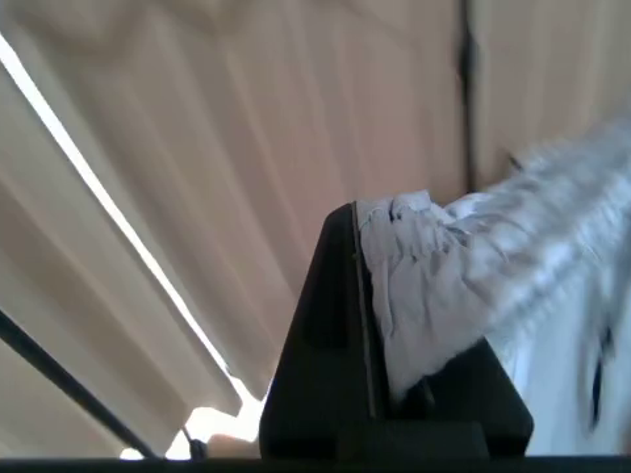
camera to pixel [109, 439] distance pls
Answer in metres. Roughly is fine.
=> 1.07 m
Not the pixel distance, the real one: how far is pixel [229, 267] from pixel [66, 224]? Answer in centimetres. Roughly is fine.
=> 32 cm
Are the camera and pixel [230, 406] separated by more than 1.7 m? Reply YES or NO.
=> NO
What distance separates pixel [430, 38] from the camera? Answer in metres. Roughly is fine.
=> 0.85 m
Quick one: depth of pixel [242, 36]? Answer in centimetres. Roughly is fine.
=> 71 cm
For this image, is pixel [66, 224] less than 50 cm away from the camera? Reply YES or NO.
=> NO
